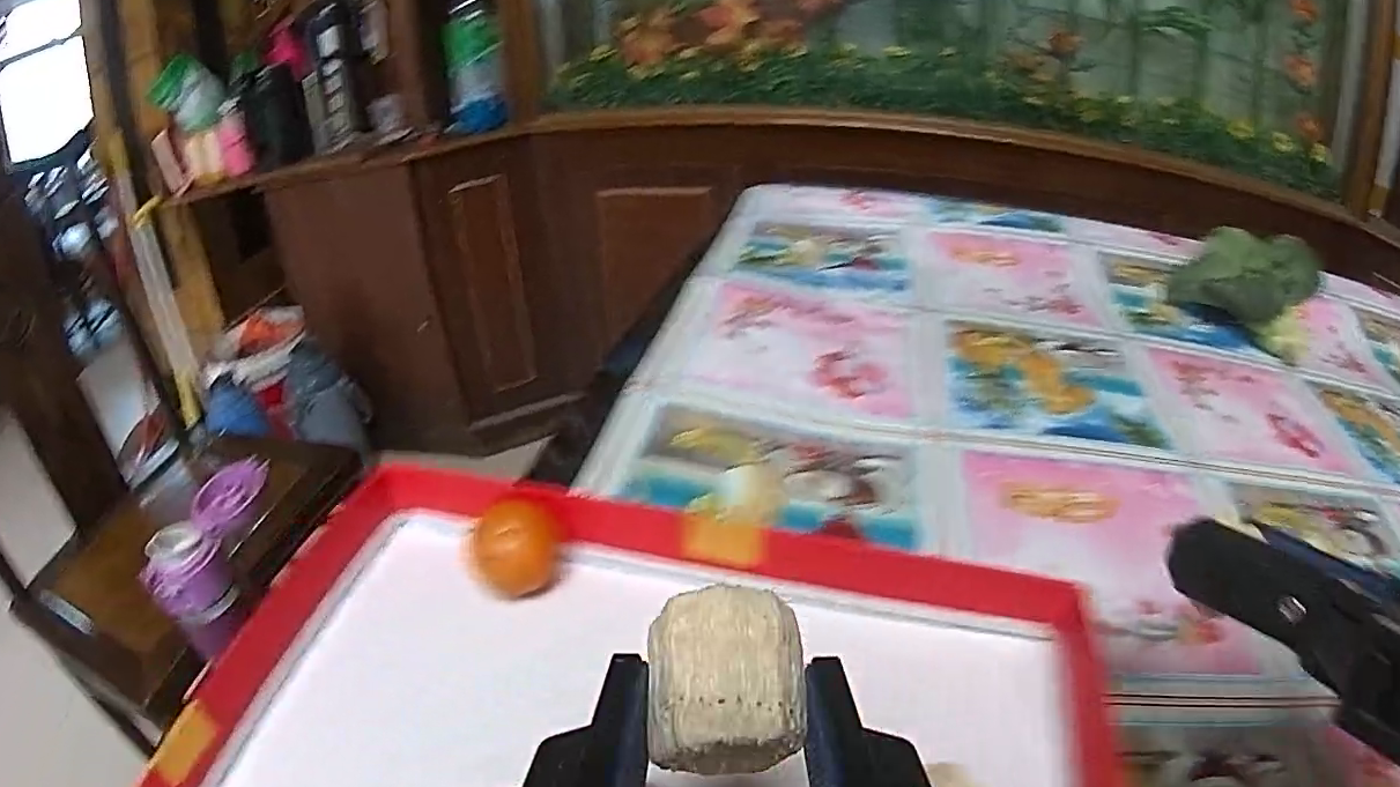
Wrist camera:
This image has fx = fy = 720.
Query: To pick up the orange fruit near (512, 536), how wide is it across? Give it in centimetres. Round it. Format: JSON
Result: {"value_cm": 3}
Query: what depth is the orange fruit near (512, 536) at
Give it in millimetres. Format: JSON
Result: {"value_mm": 226}
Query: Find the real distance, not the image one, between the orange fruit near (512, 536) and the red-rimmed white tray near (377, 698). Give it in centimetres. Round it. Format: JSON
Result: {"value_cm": 7}
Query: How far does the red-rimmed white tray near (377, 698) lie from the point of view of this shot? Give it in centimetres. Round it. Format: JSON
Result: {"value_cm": 20}
